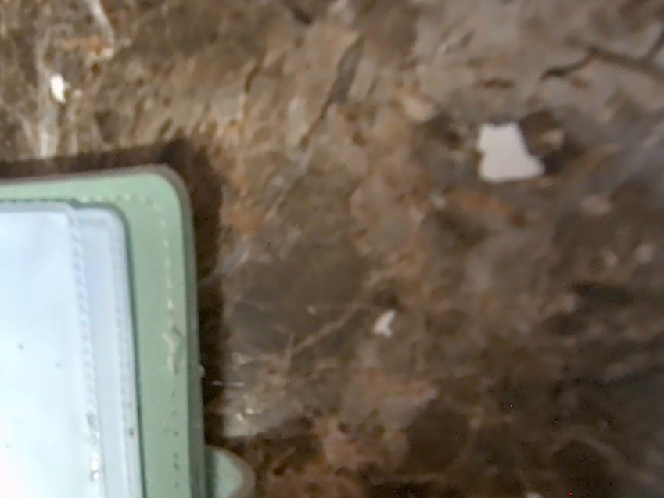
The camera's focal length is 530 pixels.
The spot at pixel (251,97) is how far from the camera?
~80 millimeters
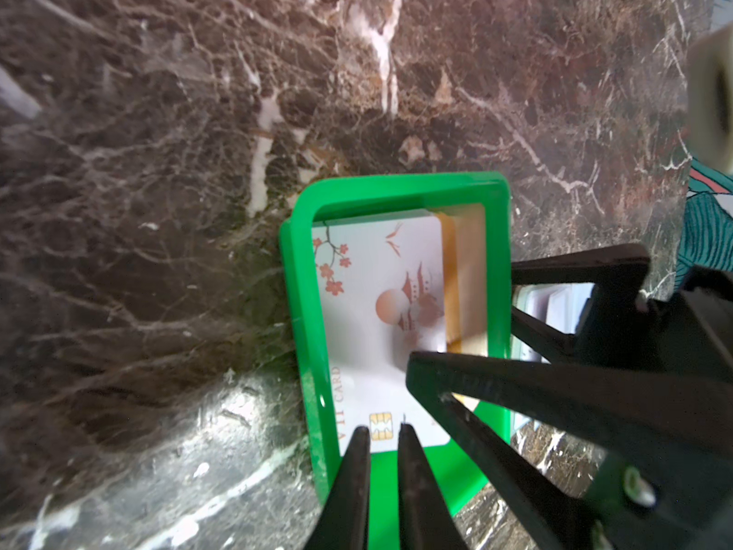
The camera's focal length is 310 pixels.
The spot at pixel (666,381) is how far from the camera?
~69 millimeters
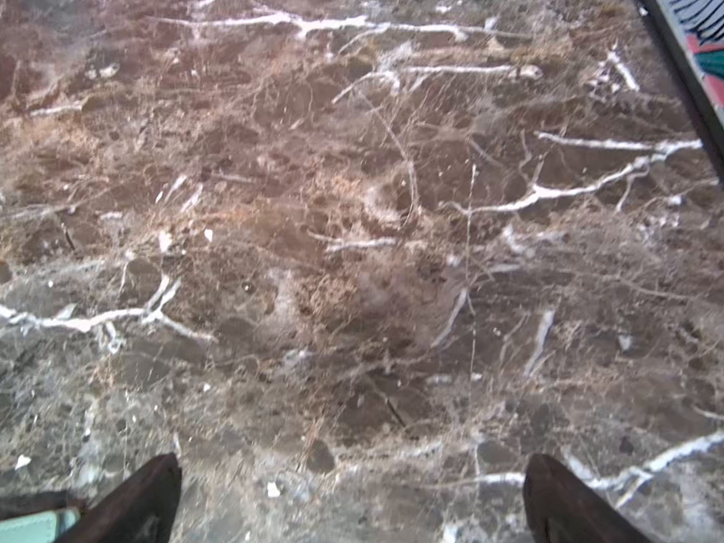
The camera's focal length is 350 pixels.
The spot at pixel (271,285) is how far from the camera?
~230 millimeters
